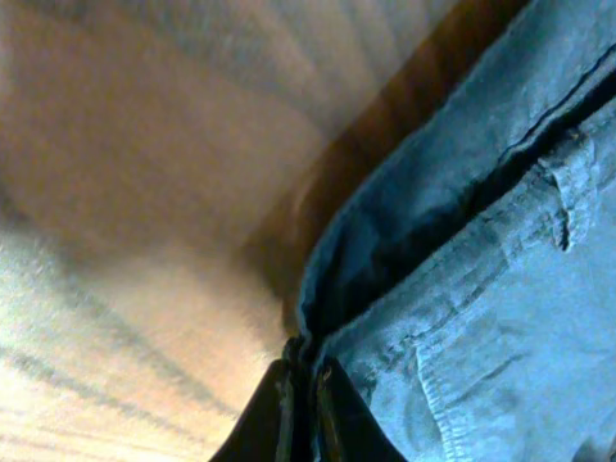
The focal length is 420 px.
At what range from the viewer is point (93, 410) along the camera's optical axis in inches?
3.93

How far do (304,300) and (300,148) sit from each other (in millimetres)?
39

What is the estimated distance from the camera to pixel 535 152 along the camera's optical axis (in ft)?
0.382

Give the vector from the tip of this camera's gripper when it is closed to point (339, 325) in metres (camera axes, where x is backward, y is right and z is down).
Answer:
(-0.015, 0.010, -0.009)

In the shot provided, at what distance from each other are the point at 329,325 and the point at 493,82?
0.072 metres

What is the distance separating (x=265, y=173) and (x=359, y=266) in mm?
38

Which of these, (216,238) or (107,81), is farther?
(216,238)

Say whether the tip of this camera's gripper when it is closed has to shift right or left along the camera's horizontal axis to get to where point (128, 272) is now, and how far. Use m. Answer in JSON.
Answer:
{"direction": "left", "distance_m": 0.034}

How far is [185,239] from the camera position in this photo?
8.5 cm

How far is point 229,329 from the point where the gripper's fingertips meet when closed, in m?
0.023

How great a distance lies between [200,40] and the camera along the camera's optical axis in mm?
66

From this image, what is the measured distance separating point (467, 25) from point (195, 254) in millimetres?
75

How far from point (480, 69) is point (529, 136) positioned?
0.029 m

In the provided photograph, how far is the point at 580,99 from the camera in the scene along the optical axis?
11.3cm

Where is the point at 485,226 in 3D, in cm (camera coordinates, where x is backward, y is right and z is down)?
(-11.7, 5.0, -0.1)

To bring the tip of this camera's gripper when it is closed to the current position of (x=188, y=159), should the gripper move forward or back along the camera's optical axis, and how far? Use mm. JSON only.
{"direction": "back", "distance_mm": 19}

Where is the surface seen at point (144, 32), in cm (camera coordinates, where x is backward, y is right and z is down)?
(-6.2, -2.5, -3.0)

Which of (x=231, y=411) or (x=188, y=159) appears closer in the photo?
(x=188, y=159)

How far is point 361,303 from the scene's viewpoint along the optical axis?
112mm

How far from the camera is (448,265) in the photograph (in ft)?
0.383

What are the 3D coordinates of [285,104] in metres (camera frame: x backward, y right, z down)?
(-0.079, -0.004, -0.024)

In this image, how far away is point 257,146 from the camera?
3.18 inches

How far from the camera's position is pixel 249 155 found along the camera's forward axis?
0.266 feet

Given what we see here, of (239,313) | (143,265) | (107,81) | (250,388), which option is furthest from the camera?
(250,388)

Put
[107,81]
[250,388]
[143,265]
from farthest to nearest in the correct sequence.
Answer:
[250,388], [143,265], [107,81]

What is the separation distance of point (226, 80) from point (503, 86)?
6.8cm
